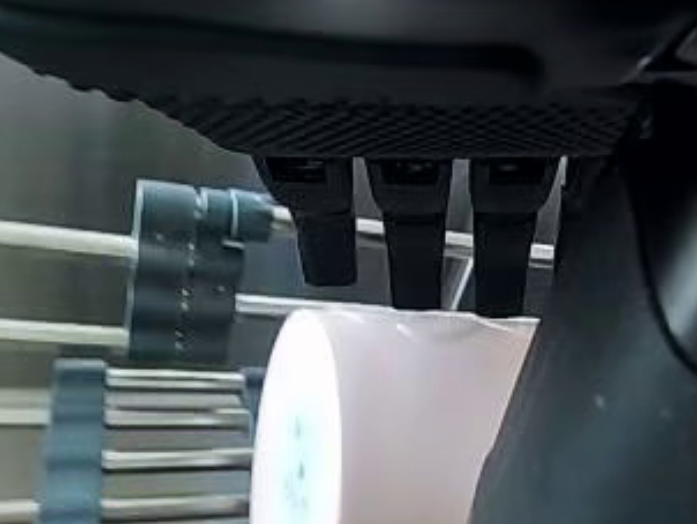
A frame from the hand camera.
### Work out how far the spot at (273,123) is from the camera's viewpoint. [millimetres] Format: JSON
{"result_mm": 86}

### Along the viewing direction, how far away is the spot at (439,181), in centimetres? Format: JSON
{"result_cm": 12.7}

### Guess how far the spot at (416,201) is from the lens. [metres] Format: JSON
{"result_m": 0.135}

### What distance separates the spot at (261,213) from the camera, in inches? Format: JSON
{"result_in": 8.1}

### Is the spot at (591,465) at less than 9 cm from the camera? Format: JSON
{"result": true}

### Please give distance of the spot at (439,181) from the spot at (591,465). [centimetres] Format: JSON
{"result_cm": 7.4}

